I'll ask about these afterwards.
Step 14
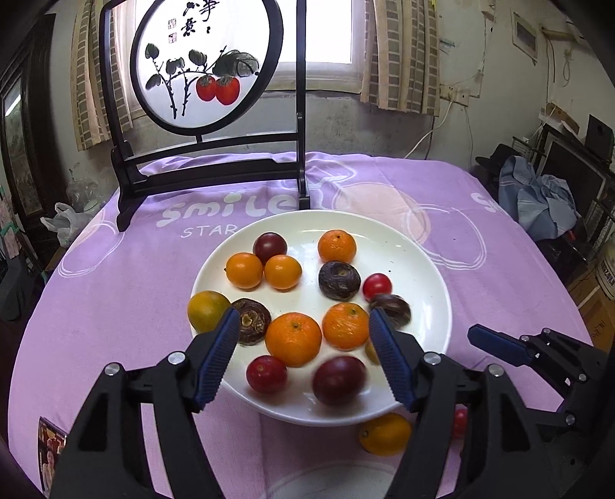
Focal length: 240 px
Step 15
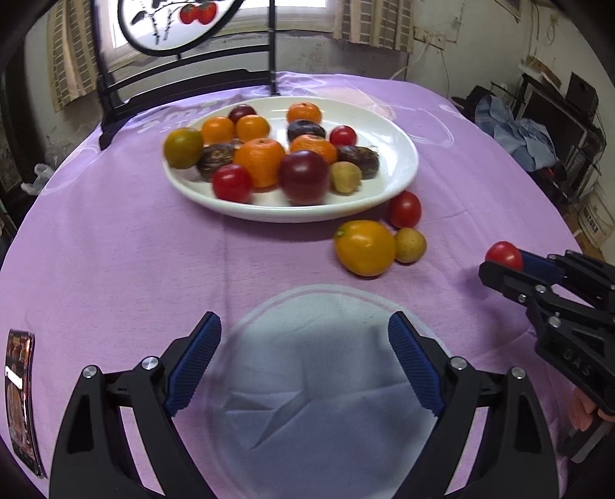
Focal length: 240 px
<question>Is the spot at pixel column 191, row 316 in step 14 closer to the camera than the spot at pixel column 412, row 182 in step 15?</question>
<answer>yep</answer>
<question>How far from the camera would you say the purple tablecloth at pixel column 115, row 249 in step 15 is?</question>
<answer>~162 millimeters</answer>
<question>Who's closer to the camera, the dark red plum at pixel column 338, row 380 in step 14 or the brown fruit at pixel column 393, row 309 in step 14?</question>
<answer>the dark red plum</answer>
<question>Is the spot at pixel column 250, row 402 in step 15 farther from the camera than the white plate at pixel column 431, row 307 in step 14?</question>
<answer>nope</answer>
